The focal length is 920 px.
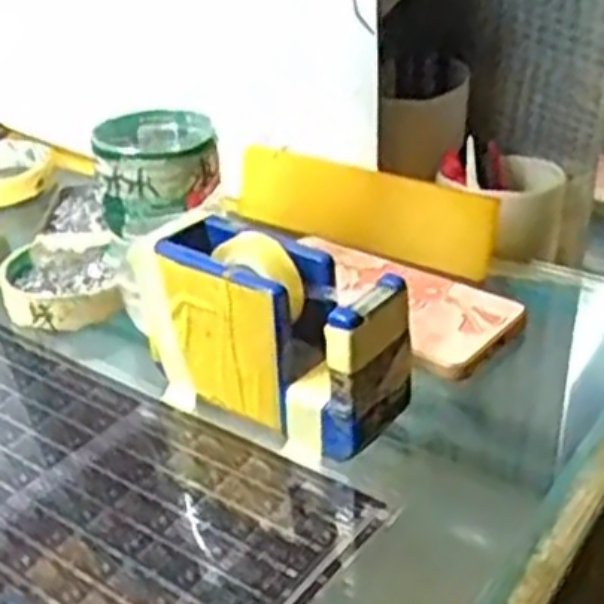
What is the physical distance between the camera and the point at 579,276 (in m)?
0.578

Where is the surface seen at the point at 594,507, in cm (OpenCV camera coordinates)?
(12.9, 9.1, 40.1)

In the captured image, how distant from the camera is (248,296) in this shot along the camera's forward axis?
0.417 meters

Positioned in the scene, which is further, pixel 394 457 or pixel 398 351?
pixel 394 457

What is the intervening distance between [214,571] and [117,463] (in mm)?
90

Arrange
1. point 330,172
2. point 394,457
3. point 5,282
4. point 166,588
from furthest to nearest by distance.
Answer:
point 394,457 → point 330,172 → point 5,282 → point 166,588

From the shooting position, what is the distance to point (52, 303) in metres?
0.541

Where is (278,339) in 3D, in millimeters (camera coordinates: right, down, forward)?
(-11, 17, 420)

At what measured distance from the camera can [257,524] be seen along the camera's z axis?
39.2 centimetres

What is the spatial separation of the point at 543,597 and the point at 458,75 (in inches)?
16.73

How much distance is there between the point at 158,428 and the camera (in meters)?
0.456

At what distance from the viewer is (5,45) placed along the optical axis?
79.5cm

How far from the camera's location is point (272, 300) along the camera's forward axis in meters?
0.411

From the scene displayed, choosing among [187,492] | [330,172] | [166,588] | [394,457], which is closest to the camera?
[166,588]

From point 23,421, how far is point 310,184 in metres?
0.268

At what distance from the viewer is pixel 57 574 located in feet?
1.221

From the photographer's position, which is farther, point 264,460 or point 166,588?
point 264,460

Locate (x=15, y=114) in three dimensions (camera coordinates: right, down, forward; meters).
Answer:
(-0.251, -0.163, 0.829)

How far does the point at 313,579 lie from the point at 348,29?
1.144 feet

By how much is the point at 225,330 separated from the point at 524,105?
0.334m

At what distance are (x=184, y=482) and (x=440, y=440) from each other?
0.328m

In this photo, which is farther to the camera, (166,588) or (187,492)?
(187,492)

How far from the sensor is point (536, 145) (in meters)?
0.675
